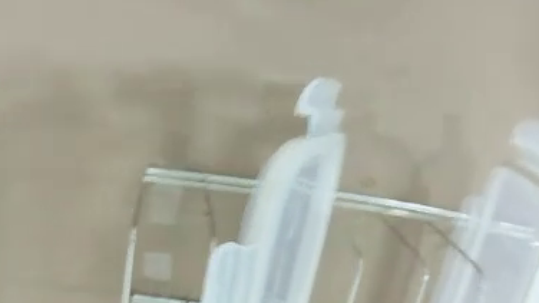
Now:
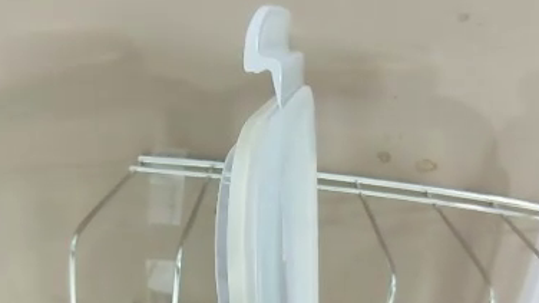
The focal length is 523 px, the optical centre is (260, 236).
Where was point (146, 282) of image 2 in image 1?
[144, 271]
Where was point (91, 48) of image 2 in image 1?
[110, 76]
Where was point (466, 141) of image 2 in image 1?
[399, 162]
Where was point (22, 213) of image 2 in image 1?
[37, 212]
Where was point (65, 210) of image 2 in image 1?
[77, 211]
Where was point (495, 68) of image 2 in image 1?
[424, 108]
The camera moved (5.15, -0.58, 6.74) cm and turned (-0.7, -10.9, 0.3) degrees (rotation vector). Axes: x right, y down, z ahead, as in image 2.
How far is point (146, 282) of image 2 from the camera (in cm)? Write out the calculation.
Match in image 1: (144, 271)
Lens distortion: small
With the camera's turn undone = (144, 271) rotated by (0.7, 10.9, -0.3) degrees = (246, 264)
Shift in x = 246 - 146 = 100 px
Pixels from centre = 246 - 260 = -14 px
Depth = (focal length * move right - pixels from centre * move ahead) / shift = (523 * 5.15 - (-14) * 6.74) / 100 = (2693.45 - (-94.36)) / 100 = 2787.81 / 100 = 27.9 cm
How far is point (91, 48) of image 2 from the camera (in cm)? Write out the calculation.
Match in image 1: (110, 76)
Lens distortion: too large to triangulate
Depth: about 24.0 cm
